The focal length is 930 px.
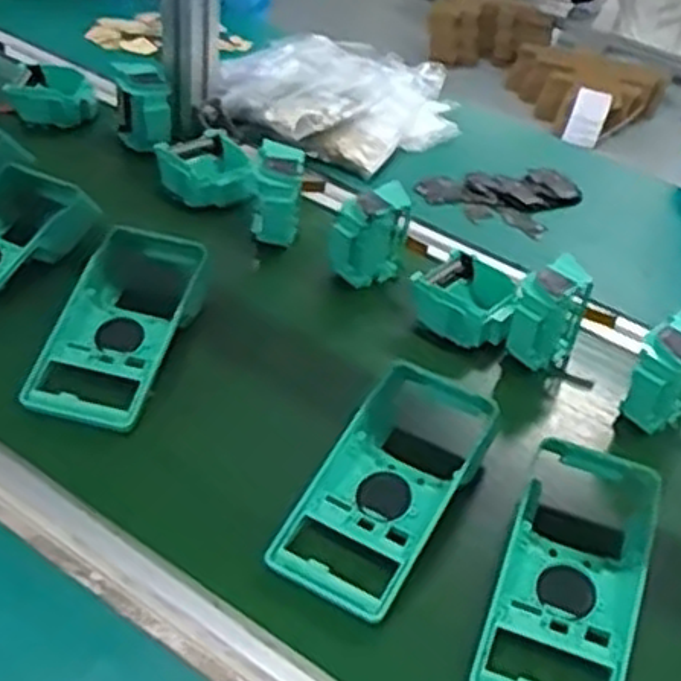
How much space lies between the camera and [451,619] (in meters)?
0.544

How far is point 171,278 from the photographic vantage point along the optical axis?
0.802 metres

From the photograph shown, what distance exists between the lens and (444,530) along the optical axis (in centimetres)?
61.2

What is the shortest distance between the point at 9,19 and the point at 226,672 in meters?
1.166

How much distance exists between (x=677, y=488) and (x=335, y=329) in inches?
12.14

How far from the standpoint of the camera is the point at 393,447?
2.180 ft

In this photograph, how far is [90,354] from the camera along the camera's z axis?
671 mm

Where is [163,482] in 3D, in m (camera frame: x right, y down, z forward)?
(-0.141, 0.113, 0.750)

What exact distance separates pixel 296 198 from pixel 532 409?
0.281 meters

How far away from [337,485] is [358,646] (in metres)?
0.101

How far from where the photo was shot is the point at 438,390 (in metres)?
0.676

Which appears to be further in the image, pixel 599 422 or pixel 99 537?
pixel 599 422

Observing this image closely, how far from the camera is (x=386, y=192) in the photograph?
2.592 ft

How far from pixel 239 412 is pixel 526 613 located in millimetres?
316

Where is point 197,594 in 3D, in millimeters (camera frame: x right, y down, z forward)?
(-83, 148, 548)

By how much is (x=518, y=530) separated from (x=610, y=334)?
0.254 metres

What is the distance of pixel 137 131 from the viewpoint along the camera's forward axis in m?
0.946

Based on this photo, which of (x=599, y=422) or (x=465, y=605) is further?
(x=599, y=422)

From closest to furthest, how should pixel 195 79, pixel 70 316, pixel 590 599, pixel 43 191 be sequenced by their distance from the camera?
1. pixel 590 599
2. pixel 70 316
3. pixel 43 191
4. pixel 195 79

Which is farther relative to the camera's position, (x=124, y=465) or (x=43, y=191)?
(x=43, y=191)

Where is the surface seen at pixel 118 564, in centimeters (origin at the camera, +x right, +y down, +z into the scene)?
(-13.0, 13.1, 55.3)

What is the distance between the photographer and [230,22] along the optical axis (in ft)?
4.673

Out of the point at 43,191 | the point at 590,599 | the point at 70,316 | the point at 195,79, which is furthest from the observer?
the point at 195,79
